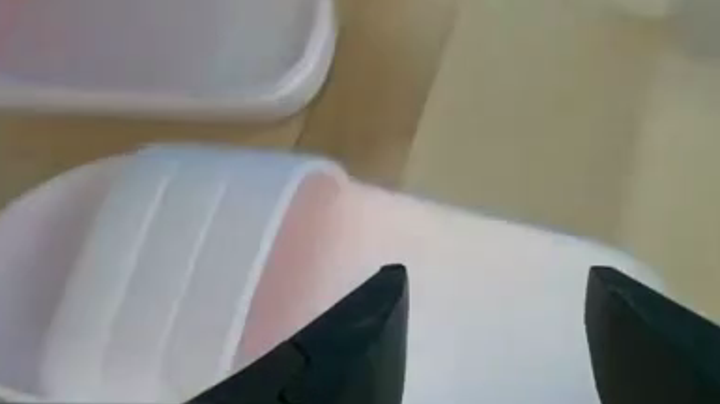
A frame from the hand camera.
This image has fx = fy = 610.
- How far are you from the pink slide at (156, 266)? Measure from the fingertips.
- 14.4cm
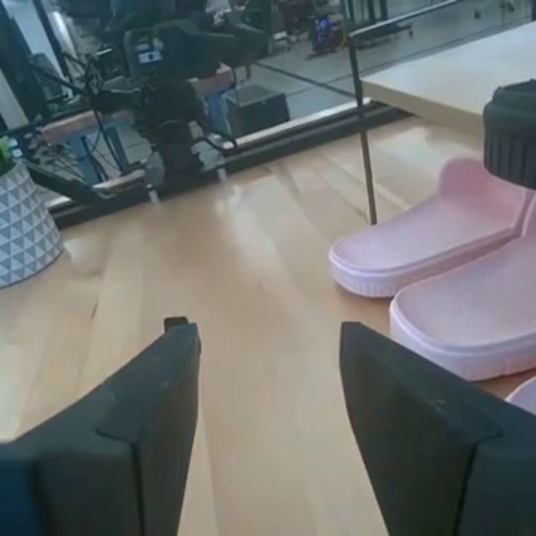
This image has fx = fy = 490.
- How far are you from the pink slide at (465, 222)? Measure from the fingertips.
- 34.3cm
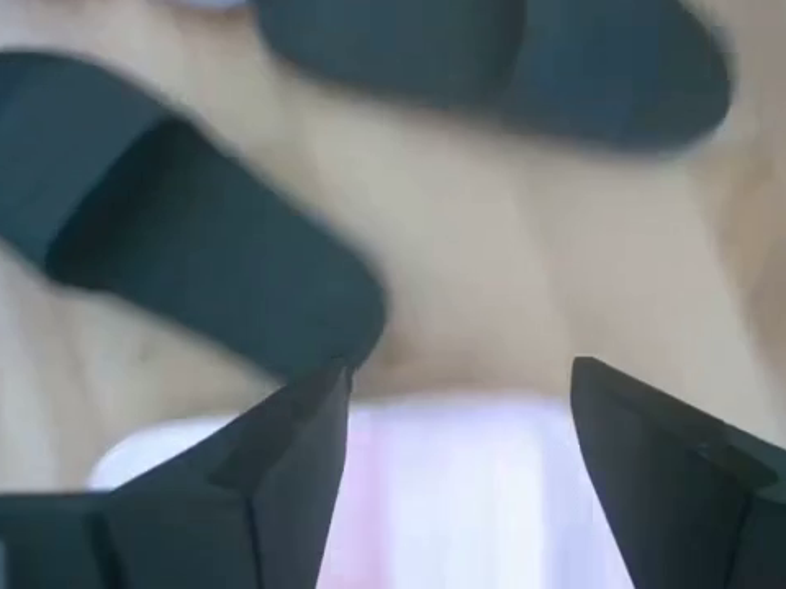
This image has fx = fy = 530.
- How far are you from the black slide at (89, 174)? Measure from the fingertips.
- 22.0cm
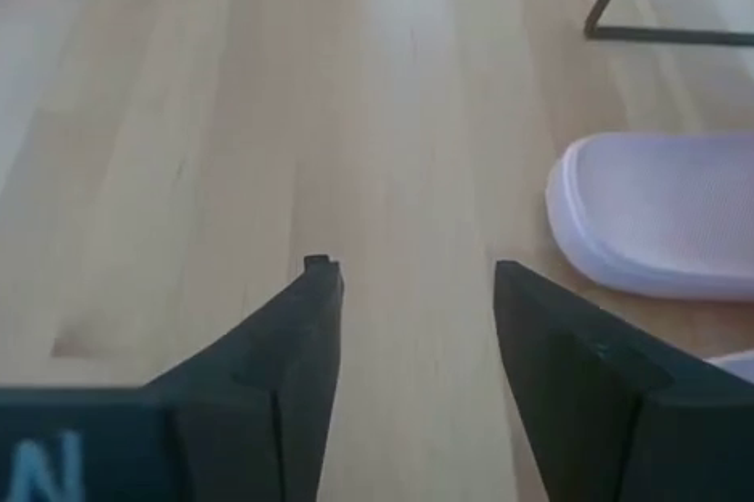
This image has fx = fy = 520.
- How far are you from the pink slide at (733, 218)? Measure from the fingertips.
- 22.0cm
